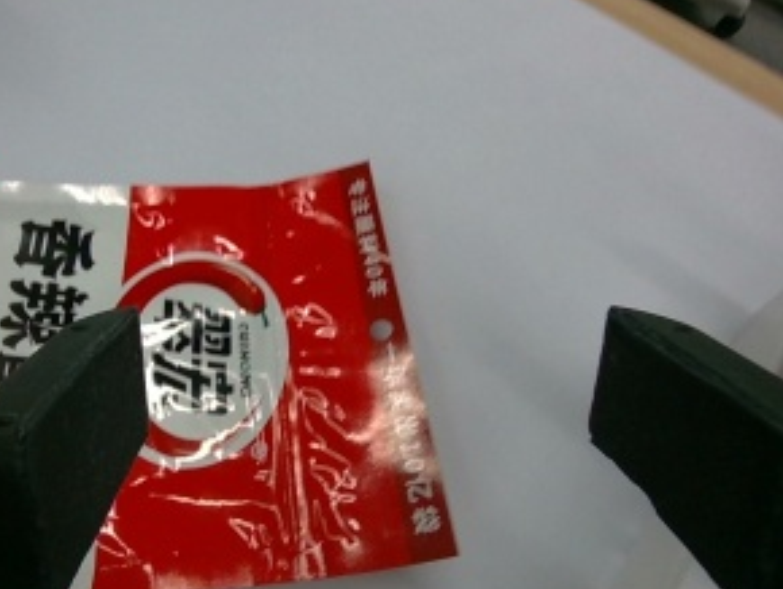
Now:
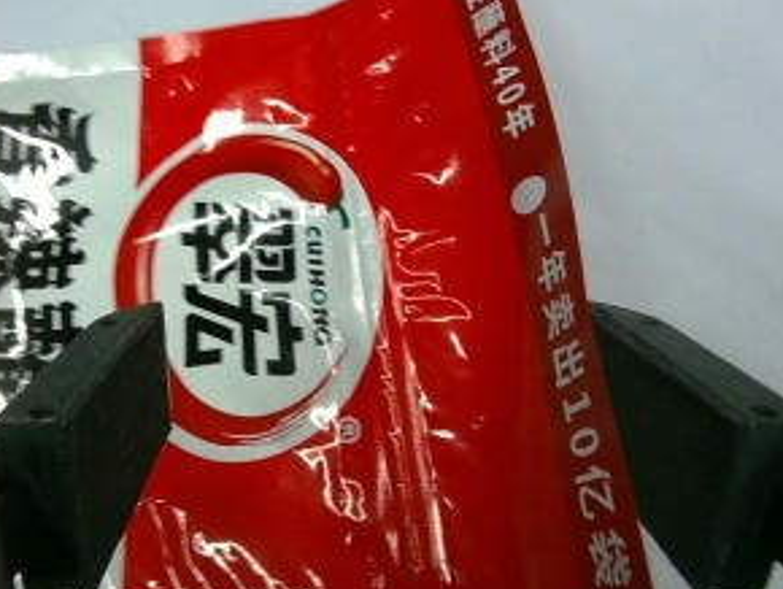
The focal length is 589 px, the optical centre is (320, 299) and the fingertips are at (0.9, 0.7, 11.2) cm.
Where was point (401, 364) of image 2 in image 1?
[297, 414]
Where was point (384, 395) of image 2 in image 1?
[284, 432]
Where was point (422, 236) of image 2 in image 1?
[315, 339]
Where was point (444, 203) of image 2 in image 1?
[329, 321]
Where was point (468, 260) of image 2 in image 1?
[343, 359]
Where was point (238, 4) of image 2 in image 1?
[203, 174]
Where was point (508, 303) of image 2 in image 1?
[367, 387]
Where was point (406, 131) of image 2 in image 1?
[307, 273]
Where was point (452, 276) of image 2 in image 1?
[332, 367]
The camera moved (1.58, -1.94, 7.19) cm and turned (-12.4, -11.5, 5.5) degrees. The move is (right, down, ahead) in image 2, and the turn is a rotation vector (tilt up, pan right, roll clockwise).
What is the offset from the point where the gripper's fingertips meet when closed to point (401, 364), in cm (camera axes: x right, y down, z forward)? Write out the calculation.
In image 1: (297, 414)
Lens distortion: small
Without the rotation = (297, 414) rotated by (12.4, 11.5, -5.5) degrees = (421, 281)
Disparity in y = 281 - 364 = -83 px
Pixels from centre = 281 - 299 = -18 px
Depth = (focal length * move down - pixels from centre * move ahead) / disparity = (589 * (-1.94) - (-18) * 7.19) / (-83) = (-1142.66 - (-129.42)) / (-83) = -1013.24 / (-83) = 12.2 cm
Right of the camera = (x - centre x) * depth / focal length = (401 - 320) * 12.2 / 589 = 1.7 cm
Down from the camera = (y - centre y) * depth / focal length = (364 - 299) * 12.2 / 589 = 1.3 cm
From the fingertips = (right, down, depth) - fingertips = (1.7, 1.3, 12.2) - (0.9, 0.7, 11.2) = (0.8, 0.6, 1.0) cm
If I closed now, would that point be between the fingertips? maybe
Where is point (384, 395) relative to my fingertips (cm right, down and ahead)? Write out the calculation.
In image 1: (284, 432)
Lens distortion: small
Without the rotation = (284, 432) rotated by (12.4, 11.5, -5.5) degrees = (409, 300)
Disparity in y = 300 - 395 = -95 px
Pixels from centre = 300 - 299 = 1 px
Depth = (focal length * move down - pixels from centre * move ahead) / disparity = (589 * (-1.94) - 1 * 7.19) / (-95) = (-1142.66 - 7.19) / (-95) = -1149.85 / (-95) = 12.1 cm
Right of the camera = (x - centre x) * depth / focal length = (384 - 320) * 12.1 / 589 = 1.3 cm
Down from the camera = (y - centre y) * depth / focal length = (395 - 299) * 12.1 / 589 = 2.0 cm
From the fingertips = (right, down, depth) - fingertips = (1.3, 2.0, 12.1) - (0.9, 0.7, 11.2) = (0.4, 1.3, 0.9) cm
If I closed now, would that point be between the fingertips? maybe
